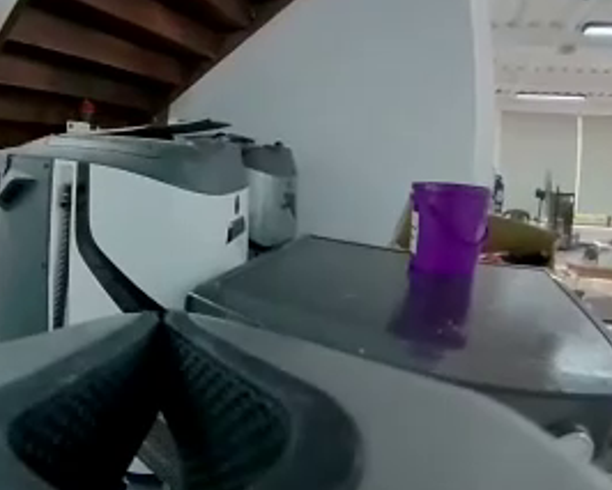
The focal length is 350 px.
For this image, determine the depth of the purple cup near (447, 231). About 0.7 metres.
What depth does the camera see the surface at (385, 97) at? About 1.7 metres.
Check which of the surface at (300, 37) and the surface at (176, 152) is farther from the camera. The surface at (300, 37).
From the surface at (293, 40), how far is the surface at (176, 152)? About 1.3 metres.
